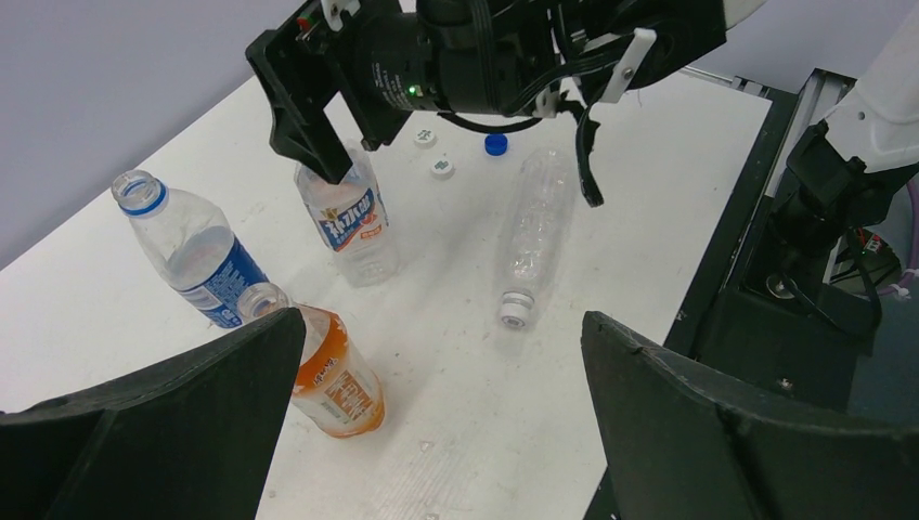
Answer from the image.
the location of the white cap seen at (515, 313) relative to the plain bottle seen at (534, 232), in camera left/right, up/down, forward/back: 1.3 inches to the left, 3.4 inches down and 3.4 inches back
Vertical direction of the orange bottle seen at (336, 385) from the blue-white label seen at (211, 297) in the frame: down
To align with the gripper, the orange bottle seen at (336, 385) must be shifted in the image frame to the right.
In the frame, the blue-white label relative to the plain bottle seen at (534, 232) is on the left.
